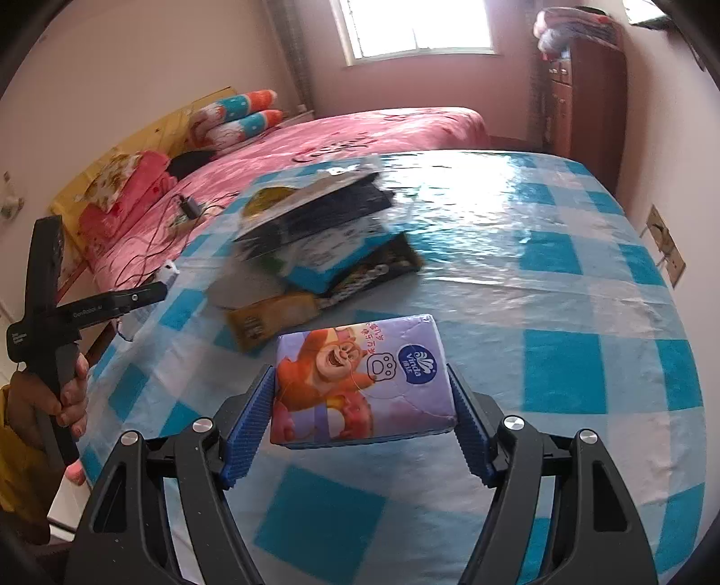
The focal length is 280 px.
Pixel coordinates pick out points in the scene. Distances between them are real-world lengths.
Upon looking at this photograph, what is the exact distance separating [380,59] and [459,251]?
269.0cm

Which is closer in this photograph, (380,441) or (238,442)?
(238,442)

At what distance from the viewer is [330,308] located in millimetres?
202

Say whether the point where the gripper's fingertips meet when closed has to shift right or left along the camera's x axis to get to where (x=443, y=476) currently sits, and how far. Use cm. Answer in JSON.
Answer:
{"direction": "right", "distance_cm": 3.7}

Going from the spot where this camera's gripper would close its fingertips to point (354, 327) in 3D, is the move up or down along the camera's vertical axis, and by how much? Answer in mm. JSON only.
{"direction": "up", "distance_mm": 24}

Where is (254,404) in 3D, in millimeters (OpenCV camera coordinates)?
(-37, 36, 84)

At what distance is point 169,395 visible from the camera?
176mm

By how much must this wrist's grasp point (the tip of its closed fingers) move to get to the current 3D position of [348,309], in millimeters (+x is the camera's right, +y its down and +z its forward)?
(-11, -28, 70)

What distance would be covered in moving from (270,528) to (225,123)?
2.24 meters

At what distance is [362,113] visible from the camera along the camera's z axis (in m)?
1.50

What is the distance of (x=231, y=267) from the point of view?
239mm

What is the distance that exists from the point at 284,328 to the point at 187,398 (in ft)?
0.32

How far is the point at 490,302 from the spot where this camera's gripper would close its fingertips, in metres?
0.10

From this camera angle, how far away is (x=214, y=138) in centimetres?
156.8

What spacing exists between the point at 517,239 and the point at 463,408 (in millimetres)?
184

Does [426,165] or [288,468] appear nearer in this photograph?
[288,468]

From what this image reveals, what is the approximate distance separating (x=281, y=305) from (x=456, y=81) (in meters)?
2.54

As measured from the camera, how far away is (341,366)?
0.349 feet

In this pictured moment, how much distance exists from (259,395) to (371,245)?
5.95 inches

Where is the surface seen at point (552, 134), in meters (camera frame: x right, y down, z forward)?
(1.350, -1.159, 1.370)

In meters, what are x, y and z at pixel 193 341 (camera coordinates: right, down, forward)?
(-0.151, 0.039, 0.213)

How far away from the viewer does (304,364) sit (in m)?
0.11

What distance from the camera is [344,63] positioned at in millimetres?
1999

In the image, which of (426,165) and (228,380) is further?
(426,165)

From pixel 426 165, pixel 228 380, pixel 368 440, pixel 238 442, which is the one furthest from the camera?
pixel 426 165

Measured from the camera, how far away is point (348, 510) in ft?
0.35

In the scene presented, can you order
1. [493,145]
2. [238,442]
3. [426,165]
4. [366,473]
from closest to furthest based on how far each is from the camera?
1. [238,442]
2. [366,473]
3. [426,165]
4. [493,145]
